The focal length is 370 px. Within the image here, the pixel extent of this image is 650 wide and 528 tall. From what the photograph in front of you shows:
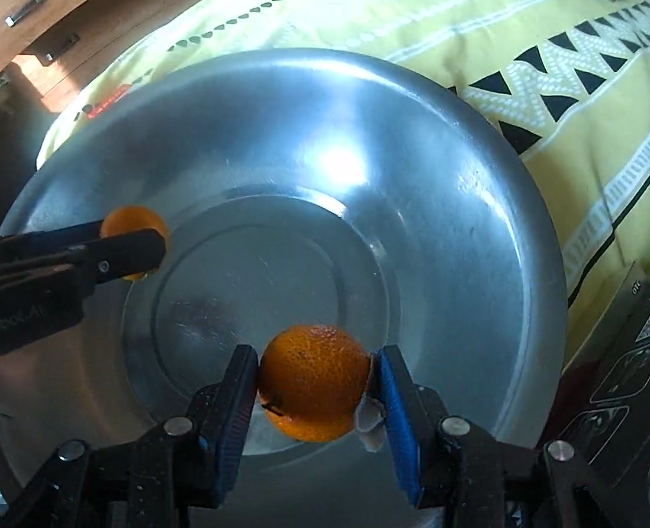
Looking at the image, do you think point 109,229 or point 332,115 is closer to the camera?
point 109,229

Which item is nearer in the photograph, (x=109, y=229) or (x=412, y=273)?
(x=109, y=229)

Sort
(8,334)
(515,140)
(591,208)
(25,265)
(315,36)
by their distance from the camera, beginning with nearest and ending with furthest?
(8,334), (25,265), (591,208), (515,140), (315,36)

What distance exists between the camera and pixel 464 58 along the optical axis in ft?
0.938

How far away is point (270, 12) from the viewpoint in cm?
38.0

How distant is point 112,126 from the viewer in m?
0.196

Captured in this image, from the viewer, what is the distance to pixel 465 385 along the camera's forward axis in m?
0.132

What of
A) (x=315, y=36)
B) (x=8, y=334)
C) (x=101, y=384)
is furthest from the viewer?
(x=315, y=36)

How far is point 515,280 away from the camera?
127mm

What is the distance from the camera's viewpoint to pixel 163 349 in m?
0.197

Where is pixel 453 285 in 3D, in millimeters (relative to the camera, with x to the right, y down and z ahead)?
(61, 10, 166)

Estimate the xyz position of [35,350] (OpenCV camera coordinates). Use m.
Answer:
(-0.163, 0.048, 0.153)

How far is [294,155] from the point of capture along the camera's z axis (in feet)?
0.740

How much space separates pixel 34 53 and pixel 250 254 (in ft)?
3.356

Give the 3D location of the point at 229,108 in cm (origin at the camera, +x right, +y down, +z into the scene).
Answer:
(-6.1, -10.1, 21.4)

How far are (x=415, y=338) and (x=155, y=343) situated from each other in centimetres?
15.0

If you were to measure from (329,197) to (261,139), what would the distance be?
0.059m

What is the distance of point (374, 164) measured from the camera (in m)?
0.204

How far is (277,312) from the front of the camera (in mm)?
202

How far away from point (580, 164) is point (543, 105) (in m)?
0.070

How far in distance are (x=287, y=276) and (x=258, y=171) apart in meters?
0.077

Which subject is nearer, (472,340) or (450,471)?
(450,471)

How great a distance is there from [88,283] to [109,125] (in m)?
0.143
